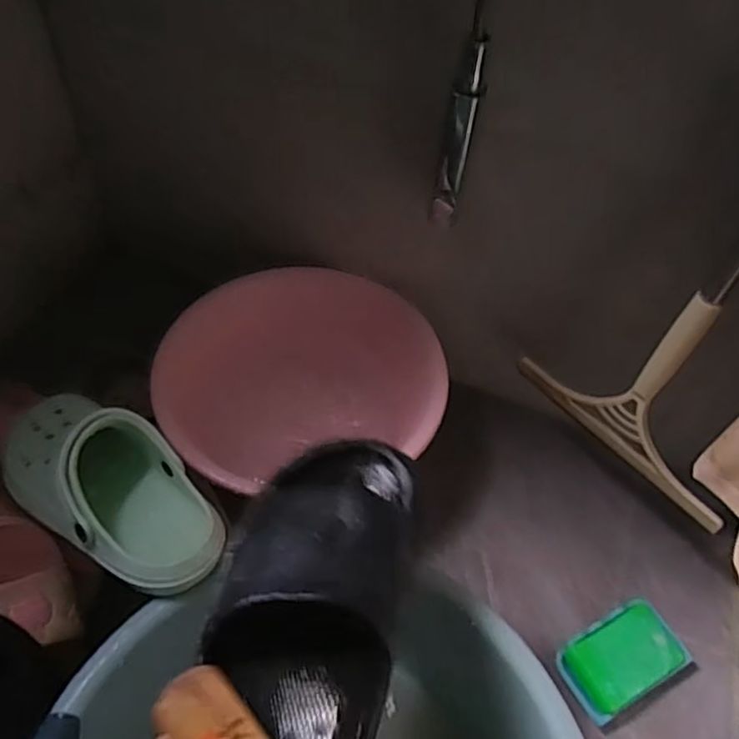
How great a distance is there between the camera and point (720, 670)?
64.0 centimetres

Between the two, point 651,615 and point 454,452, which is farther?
point 454,452

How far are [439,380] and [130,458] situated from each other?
1.052ft

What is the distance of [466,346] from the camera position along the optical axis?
0.78 m

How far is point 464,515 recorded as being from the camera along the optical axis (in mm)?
737

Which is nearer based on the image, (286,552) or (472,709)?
(286,552)

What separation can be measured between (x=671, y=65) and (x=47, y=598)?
0.64m

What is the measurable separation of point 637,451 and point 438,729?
0.32 metres

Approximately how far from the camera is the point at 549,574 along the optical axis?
687 mm

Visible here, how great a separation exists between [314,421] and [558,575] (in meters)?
0.32

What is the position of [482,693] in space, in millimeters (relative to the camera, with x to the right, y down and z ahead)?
(88, 253, 502)

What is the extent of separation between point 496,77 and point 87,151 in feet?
1.67

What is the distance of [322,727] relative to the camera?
337 millimetres

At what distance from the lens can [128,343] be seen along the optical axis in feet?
2.94

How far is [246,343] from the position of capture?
2.519ft

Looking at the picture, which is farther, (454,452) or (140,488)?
(454,452)

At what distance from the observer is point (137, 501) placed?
54.7 centimetres

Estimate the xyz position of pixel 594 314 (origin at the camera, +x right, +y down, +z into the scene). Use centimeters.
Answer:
(22.7, -5.5, 64.8)

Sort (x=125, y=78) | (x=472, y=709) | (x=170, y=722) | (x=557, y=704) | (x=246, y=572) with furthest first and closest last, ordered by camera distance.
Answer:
(x=125, y=78)
(x=472, y=709)
(x=557, y=704)
(x=246, y=572)
(x=170, y=722)

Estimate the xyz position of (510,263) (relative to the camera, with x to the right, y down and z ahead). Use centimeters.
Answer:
(14.8, -11.1, 67.1)

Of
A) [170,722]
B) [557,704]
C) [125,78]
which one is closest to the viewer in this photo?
[170,722]

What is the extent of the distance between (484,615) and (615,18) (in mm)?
472

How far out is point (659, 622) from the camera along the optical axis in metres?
0.63
